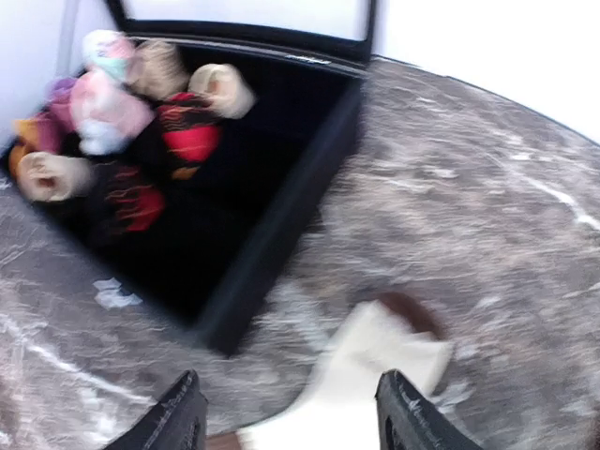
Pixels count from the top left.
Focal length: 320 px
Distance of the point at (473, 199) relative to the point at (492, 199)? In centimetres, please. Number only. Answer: 2.2
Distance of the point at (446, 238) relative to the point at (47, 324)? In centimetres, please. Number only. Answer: 37.8
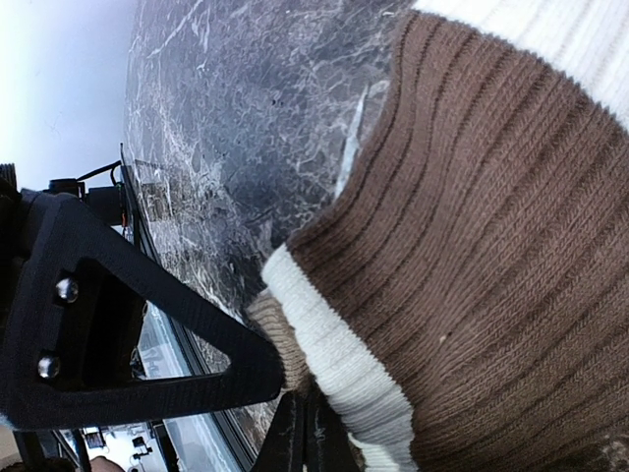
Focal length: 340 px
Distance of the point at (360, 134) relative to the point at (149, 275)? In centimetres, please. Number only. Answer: 6.8
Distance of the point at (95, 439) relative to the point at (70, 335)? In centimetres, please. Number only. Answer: 340.8
